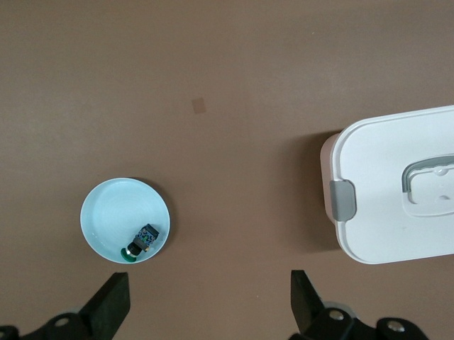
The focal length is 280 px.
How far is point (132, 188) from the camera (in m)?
0.572
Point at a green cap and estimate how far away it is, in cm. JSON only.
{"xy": [140, 241], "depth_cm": 55.9}
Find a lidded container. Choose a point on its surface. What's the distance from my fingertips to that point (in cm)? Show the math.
Where the fingertips would meet: pixel (212, 276), depth ≈ 16.4 cm
Lidded container: pixel (397, 185), depth ≈ 42.7 cm
Forward = object depth − fingertip depth = 42.7 − 16.4 = 26.3 cm
Right of the fingertips ≈ 27.4 cm
Down from the fingertips ≈ -4.2 cm
Straight-line distance = √(forward² + right² + down²) = √(26.3² + 27.4² + (-4.2)²) = 38.2 cm
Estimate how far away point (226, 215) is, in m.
0.584
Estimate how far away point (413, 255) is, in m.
0.440
